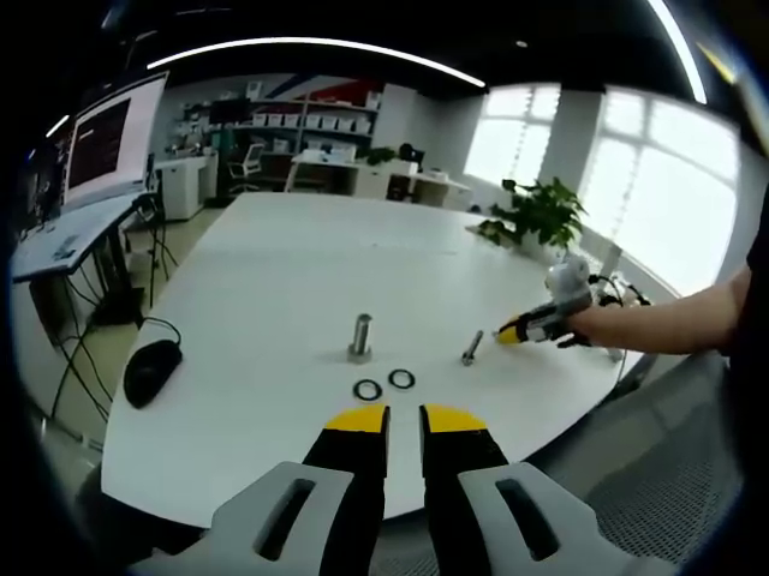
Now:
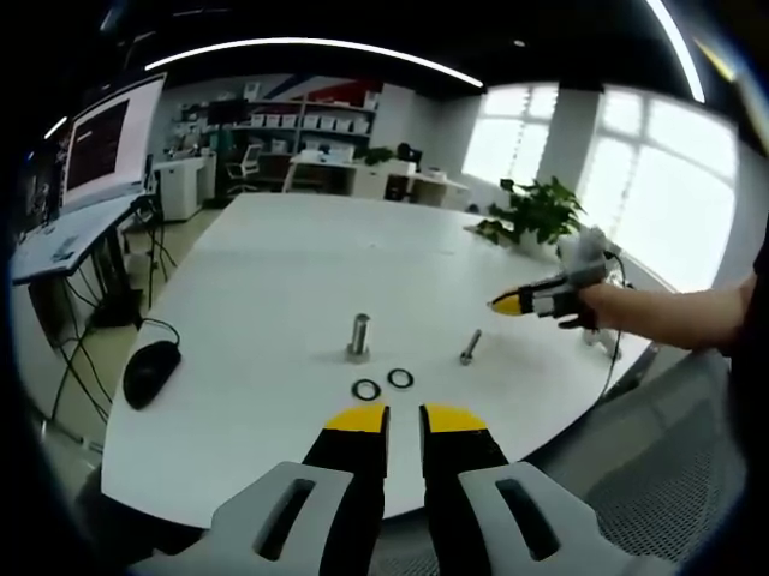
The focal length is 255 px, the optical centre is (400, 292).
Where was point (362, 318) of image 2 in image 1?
[364, 318]
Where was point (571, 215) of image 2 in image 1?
[572, 216]
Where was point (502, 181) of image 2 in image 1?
[504, 182]
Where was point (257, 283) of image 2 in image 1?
[259, 283]
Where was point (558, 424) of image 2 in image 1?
[559, 425]
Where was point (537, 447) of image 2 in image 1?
[539, 447]
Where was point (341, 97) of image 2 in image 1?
[343, 97]
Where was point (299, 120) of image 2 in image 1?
[302, 120]
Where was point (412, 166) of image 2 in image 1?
[414, 166]
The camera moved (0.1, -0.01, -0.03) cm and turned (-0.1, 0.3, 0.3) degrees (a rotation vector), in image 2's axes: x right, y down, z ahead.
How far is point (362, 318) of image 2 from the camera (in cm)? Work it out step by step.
Match in image 1: (364, 318)
Lens distortion: small
With the camera's turn undone = (364, 318) rotated by (0.1, -0.3, -0.3) degrees = (363, 318)
Shift in x = 363 - 362 = 1 px, too small to triangulate
Estimated depth ≈ 30.5 cm
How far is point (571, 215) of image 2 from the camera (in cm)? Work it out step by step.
Match in image 1: (572, 216)
Lens distortion: too large to triangulate
Estimated depth ≈ 85.2 cm
